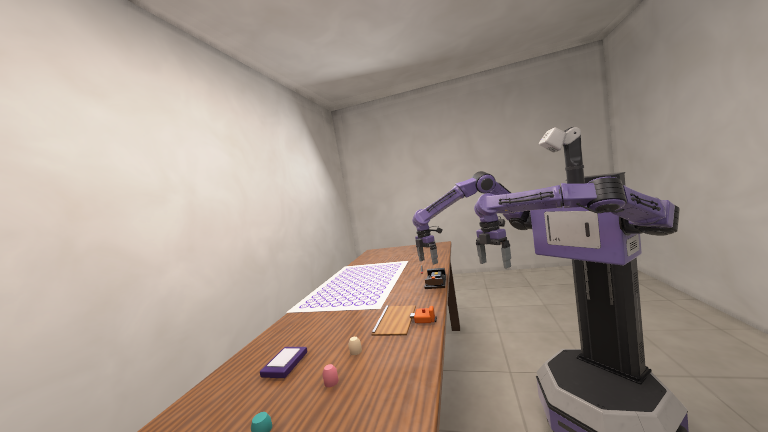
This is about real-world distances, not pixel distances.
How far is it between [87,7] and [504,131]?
3.456 meters

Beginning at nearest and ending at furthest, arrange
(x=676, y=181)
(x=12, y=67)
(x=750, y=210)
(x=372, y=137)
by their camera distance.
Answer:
(x=12, y=67) < (x=750, y=210) < (x=676, y=181) < (x=372, y=137)

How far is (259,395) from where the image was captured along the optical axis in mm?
748

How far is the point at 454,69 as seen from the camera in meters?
3.034

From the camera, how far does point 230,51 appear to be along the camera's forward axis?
6.643 feet

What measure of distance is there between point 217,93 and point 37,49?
0.883 meters

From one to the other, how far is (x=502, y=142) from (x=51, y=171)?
359.1 cm

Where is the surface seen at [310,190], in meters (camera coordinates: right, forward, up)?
(-0.806, 2.958, 0.280)

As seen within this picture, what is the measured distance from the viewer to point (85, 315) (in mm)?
1117

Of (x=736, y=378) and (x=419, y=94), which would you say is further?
(x=419, y=94)

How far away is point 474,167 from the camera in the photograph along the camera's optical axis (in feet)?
11.083

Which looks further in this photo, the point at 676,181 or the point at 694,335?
the point at 676,181

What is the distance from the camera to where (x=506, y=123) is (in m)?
3.223

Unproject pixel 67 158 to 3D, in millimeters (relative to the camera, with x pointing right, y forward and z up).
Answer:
(-1324, 1128, 240)

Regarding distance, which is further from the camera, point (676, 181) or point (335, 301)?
point (676, 181)

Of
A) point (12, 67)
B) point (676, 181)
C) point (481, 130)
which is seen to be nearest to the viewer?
point (12, 67)

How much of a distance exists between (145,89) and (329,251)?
214.9 cm

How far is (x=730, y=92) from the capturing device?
65.83 inches

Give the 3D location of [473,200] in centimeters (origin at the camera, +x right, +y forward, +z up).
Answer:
(113.9, 343.2, 19.7)

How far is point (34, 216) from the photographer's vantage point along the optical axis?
40.14 inches

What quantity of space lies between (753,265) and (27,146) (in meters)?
3.757

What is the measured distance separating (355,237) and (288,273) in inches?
62.29

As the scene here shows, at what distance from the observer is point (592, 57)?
2927 mm
